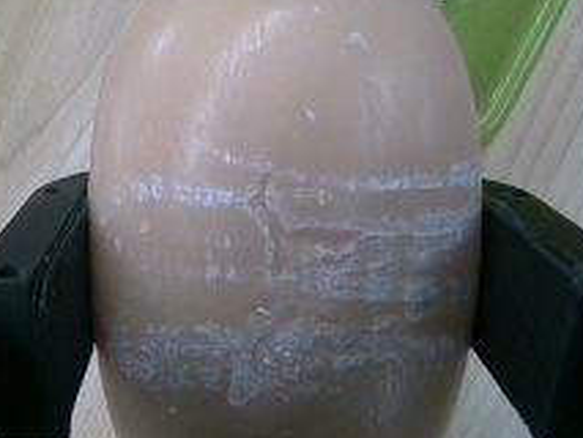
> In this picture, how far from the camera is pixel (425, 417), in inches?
3.5 inches or so.
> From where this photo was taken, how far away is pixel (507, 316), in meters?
Its depth is about 0.088 meters.
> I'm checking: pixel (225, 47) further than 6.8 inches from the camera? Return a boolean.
false
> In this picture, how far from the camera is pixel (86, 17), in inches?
6.7 inches.
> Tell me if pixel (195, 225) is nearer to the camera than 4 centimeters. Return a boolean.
false
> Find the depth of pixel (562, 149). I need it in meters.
Looks like 0.180 meters.
